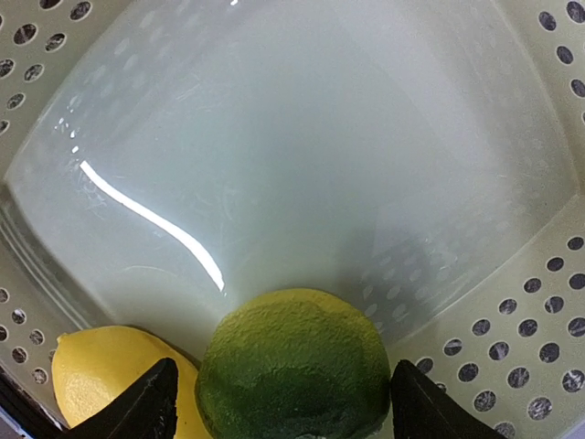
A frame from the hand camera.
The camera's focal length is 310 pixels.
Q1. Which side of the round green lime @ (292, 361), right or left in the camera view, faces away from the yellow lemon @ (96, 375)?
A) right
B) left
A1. A)

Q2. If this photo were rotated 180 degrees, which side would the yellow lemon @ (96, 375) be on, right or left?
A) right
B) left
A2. A)

